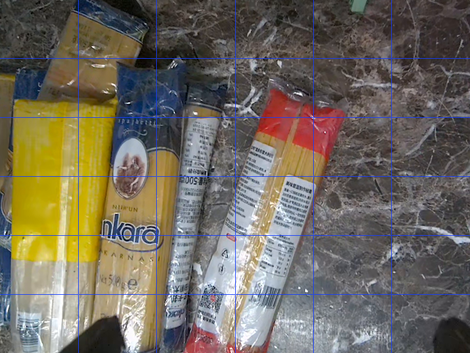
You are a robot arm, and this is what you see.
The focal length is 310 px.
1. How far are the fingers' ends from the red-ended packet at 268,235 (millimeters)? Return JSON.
{"result_mm": 219}
